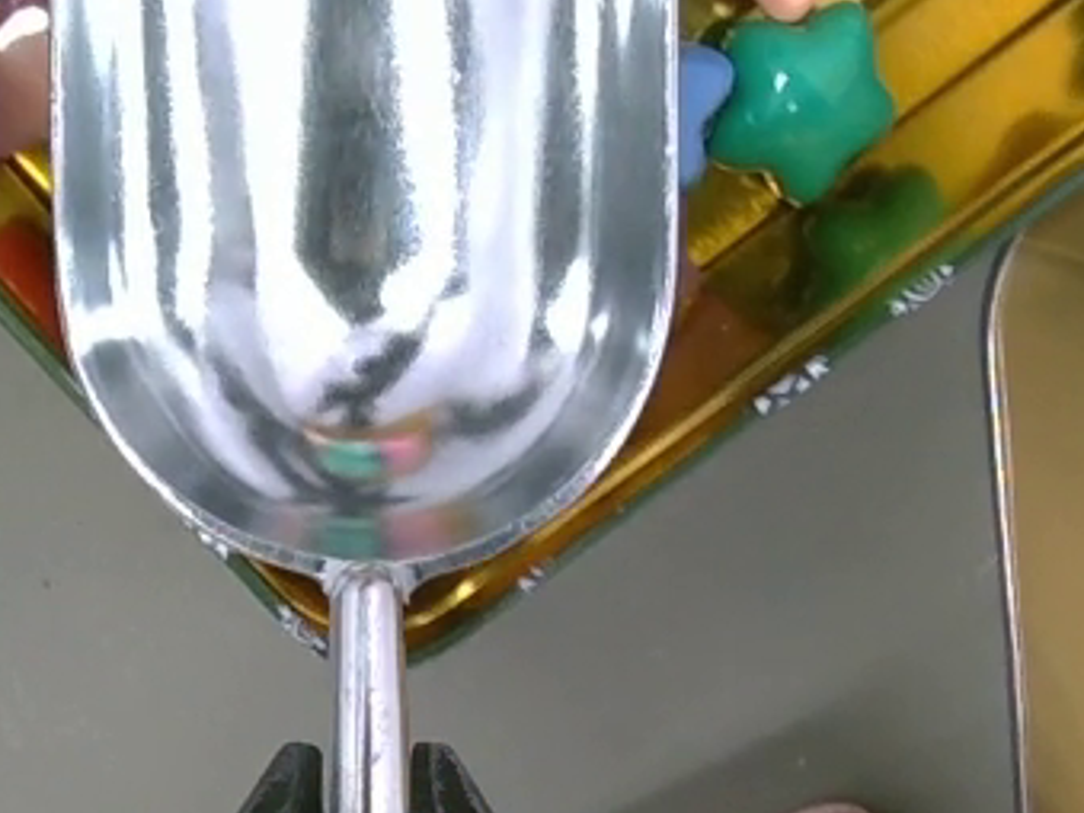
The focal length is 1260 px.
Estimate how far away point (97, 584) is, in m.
0.191
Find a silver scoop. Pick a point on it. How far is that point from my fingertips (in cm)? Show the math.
Where the fingertips would meet: pixel (374, 767), depth ≈ 14.9 cm
Silver scoop: pixel (366, 49), depth ≈ 10.5 cm
Ahead = object depth − fingertip depth = 10.5 − 14.9 = -4.4 cm
Right of the fingertips ≈ 0.0 cm
Down from the fingertips ≈ -6.6 cm
Total distance = √(ahead² + right² + down²) = √((-4.4)² + 0.0² + (-6.6)²) = 7.9 cm
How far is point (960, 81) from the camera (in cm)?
16.3
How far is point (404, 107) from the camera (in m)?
0.106
